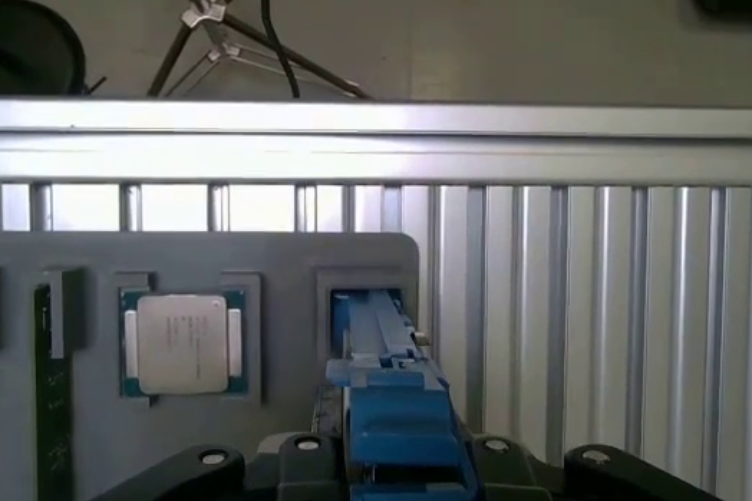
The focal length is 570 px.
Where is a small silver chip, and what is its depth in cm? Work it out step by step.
Pixel: (182, 348)
Endpoints: (182, 295), (182, 394)
Apparent size = 394 - 295 = 99 px
Physical size ≈ 4.2 cm
Distance from the camera = focal length * physical size / apparent size = 570 * 4.2 / 99 = 24.2 cm
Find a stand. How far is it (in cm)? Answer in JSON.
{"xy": [208, 13], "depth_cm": 68.3}
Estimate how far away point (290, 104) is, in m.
0.26
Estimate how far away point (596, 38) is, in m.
1.12
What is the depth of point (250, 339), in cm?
24.3
